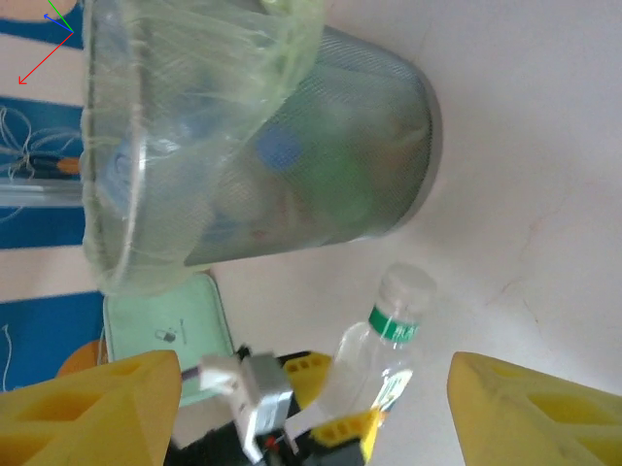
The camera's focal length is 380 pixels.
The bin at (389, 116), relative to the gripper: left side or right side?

Right

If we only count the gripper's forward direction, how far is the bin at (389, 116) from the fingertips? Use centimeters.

26.6 centimetres

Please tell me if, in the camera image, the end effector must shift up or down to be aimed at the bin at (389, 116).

Up

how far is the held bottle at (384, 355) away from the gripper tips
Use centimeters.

22.5 centimetres

